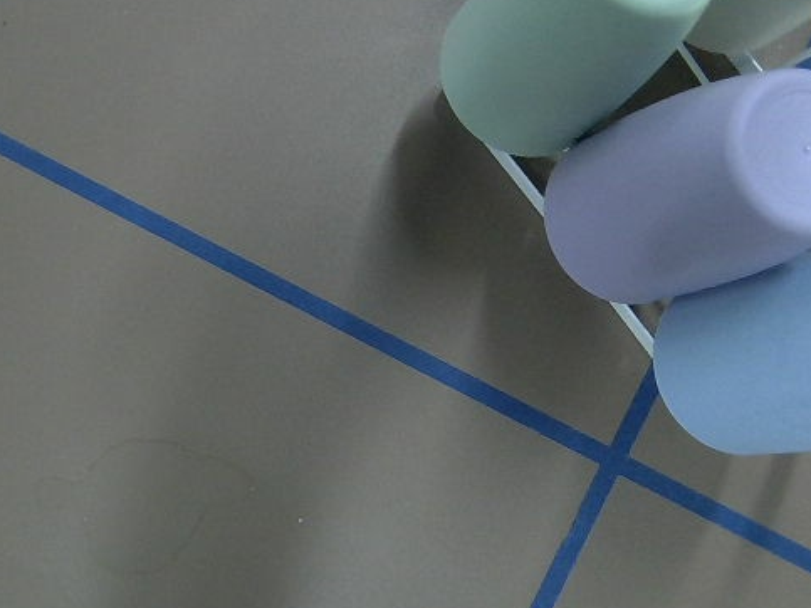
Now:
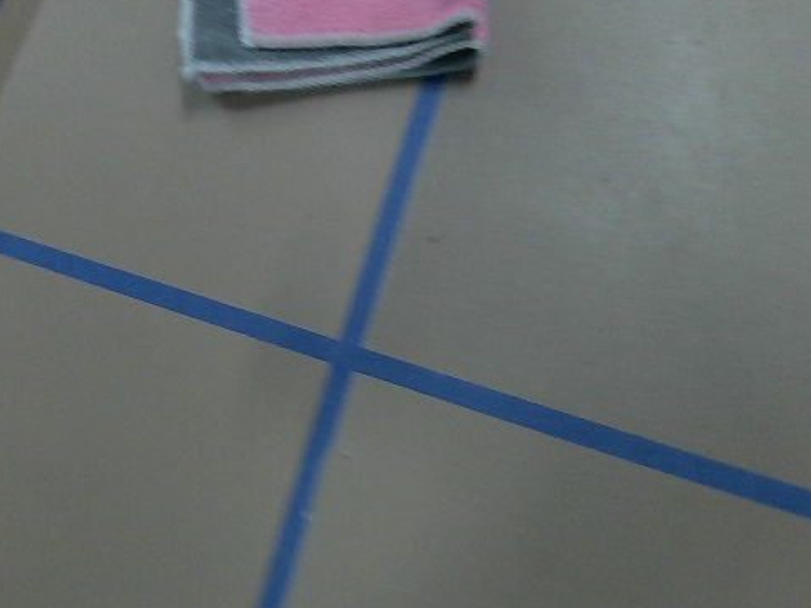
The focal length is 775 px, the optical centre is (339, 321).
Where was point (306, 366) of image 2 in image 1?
out of view
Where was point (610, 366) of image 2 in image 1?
[109, 142]
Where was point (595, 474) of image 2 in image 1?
[79, 217]
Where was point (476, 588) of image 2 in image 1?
out of view
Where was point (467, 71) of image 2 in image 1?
out of view
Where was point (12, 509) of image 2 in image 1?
out of view
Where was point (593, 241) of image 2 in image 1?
[121, 47]
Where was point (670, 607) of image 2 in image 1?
[107, 314]
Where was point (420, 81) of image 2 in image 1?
out of view
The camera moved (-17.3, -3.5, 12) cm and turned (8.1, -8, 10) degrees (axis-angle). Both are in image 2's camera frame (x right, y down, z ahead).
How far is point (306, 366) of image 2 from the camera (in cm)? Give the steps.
In image 1: out of view, so can't triangulate
Depth ≈ 31.6 cm
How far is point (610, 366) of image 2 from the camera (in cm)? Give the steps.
In image 1: (109, 142)
Lens distortion: small
Without the rotation = (109, 142) rotated by (-8.1, 8, -10) degrees = (209, 289)
Shift in x = 209 − 610 = -401 px
Pixels from centre = 209 − 339 = -130 px
Depth = (focal length × move right − pixels from centre × move ahead) ÷ shift = (775 × (-17.3) − (-130) × 12) ÷ (-401) = (-13407.5 − (-1560)) ÷ (-401) = -11847.5 ÷ (-401) = 29.5 cm
